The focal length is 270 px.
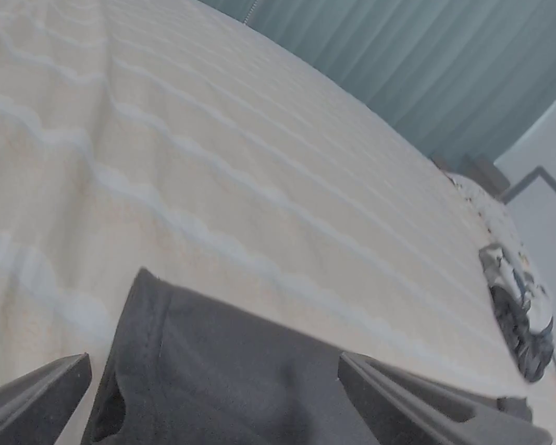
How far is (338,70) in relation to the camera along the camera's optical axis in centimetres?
132.5

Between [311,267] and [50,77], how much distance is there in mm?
254

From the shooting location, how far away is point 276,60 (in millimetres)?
698

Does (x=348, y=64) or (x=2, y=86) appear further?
(x=348, y=64)

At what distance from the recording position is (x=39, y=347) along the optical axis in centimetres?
6.8

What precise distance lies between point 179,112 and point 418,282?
12.42 inches

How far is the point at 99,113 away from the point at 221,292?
0.498ft

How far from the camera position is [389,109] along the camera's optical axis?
4.715 ft

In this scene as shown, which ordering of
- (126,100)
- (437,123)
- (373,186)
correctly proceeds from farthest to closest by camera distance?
(437,123) → (373,186) → (126,100)

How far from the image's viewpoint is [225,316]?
12.9 cm

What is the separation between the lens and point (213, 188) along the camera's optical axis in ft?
0.619

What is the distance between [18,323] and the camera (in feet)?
0.221

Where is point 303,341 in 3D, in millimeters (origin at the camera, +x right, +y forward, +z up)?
(16, 148, -67)

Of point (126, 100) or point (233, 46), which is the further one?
point (233, 46)

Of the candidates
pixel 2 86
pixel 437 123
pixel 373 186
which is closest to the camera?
pixel 2 86

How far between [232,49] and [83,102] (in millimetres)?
447

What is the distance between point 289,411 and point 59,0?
1.845ft

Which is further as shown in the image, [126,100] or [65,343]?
[126,100]

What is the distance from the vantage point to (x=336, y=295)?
0.200 metres

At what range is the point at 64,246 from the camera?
95 millimetres

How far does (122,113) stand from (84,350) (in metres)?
0.172

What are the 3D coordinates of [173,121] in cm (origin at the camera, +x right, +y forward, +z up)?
(-8.5, 20.9, 8.7)

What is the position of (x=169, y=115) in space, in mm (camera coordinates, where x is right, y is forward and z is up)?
(-91, 211, 94)
